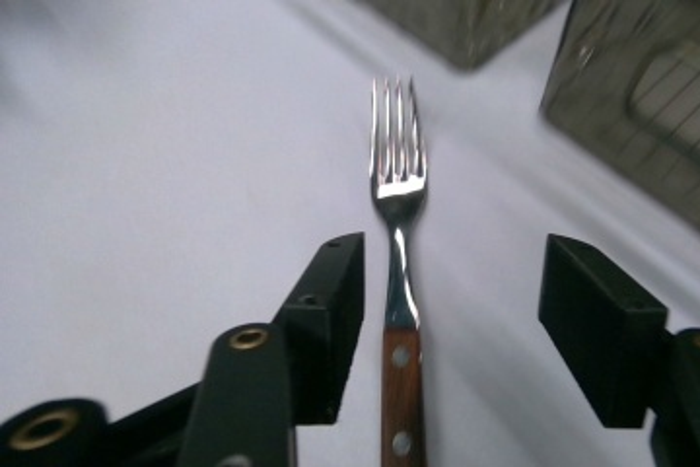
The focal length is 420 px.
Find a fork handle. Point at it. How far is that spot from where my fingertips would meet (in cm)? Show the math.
Where the fingertips would meet: pixel (444, 258), depth ≈ 11.2 cm
Fork handle: pixel (401, 394), depth ≈ 13.7 cm
Forward = object depth − fingertip depth = 13.7 − 11.2 = 2.5 cm
Right of the fingertips ≈ -1.2 cm
Down from the fingertips ≈ 4.6 cm
Straight-line distance = √(forward² + right² + down²) = √(2.5² + (-1.2)² + 4.6²) = 5.4 cm
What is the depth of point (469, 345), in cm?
15.0
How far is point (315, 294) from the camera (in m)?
0.075
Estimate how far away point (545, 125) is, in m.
0.188
